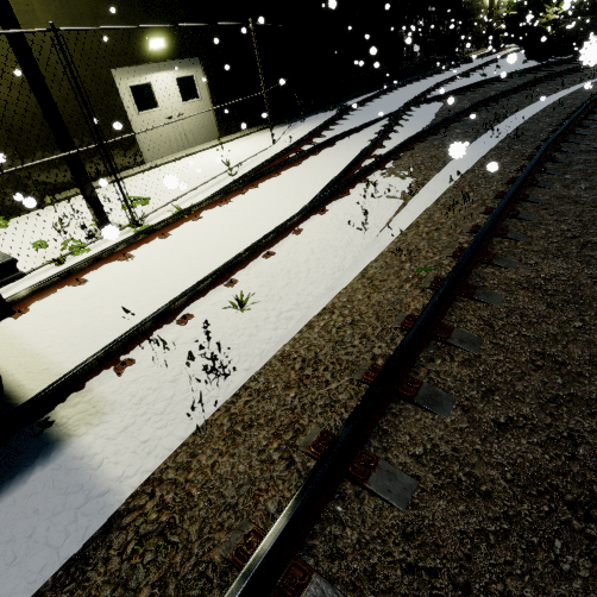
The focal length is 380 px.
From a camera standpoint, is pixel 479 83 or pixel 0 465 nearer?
pixel 0 465

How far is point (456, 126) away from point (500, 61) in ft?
58.6

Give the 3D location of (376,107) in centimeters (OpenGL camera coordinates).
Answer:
(282, 689, -1307)

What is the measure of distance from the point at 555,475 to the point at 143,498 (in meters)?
2.63

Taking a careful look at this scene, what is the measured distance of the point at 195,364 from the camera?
360 centimetres

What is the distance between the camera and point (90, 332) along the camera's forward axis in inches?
168

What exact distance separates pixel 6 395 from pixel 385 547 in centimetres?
341

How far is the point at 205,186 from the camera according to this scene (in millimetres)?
8859

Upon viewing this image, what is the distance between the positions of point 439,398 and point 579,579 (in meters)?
1.18

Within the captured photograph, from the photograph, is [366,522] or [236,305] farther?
[236,305]

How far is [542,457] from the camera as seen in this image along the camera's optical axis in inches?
91.3

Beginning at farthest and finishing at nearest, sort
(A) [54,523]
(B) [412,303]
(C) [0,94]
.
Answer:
(C) [0,94]
(B) [412,303]
(A) [54,523]

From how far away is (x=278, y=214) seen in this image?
6.20 metres

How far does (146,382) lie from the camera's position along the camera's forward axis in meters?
3.47

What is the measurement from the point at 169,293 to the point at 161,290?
140mm

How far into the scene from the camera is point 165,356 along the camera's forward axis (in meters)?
3.71

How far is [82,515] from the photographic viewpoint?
8.78 ft

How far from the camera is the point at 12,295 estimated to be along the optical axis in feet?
15.9

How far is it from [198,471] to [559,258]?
4109mm

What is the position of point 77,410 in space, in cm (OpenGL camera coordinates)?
(-176, -89, -329)

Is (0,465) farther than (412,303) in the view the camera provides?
No

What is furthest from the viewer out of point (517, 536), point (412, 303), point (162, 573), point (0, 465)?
point (412, 303)

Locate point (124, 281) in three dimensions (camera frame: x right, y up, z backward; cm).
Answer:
(-223, 25, -513)
